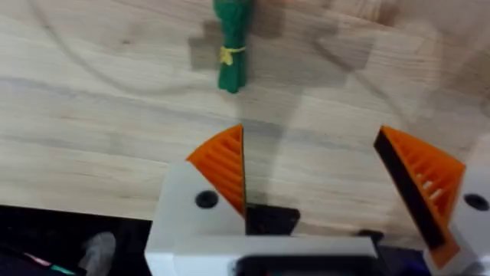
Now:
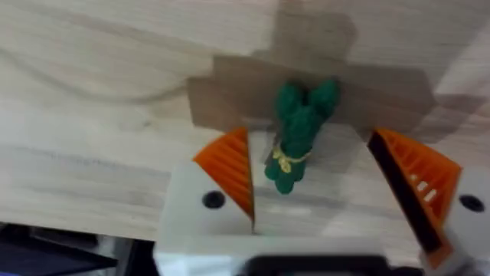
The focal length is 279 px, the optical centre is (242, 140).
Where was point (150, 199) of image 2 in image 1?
[129, 140]
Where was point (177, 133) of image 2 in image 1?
[154, 50]
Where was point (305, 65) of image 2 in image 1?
out of view
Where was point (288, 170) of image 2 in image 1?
[231, 61]
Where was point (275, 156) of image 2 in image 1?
[222, 57]
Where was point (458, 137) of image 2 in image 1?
[336, 40]
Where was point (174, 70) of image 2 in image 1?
out of view
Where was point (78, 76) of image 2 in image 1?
out of view
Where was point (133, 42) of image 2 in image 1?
out of view
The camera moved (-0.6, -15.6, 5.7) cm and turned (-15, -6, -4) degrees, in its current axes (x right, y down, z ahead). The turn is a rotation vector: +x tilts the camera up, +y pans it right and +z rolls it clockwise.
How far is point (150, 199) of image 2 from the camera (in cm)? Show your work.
In image 1: (129, 140)
Lens distortion: small
Corrected for the turn = (129, 140) rotated by (15, 6, 4) degrees = (161, 60)
Shift in y = 60 - 199 = -139 px
Pixels from centre = 60 - 140 = -80 px
Depth = (focal length × move down - pixels from centre × move ahead) / shift = (279 × (-15.6) - (-80) × 5.7) / (-139) = (-4352.4 - (-456)) / (-139) = -3896.4 / (-139) = 28.0 cm
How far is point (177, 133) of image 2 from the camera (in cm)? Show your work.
In image 1: (154, 50)
Lens distortion: small
Corrected for the turn = (154, 50) rotated by (15, 6, 4) degrees = (186, -42)
Shift in y = -42 - 133 = -175 px
Pixels from centre = -42 - 140 = -182 px
Depth = (focal length × move down - pixels from centre × move ahead) / shift = (279 × (-15.6) - (-182) × 5.7) / (-175) = (-4352.4 - (-1037.4)) / (-175) = -3315 / (-175) = 18.9 cm
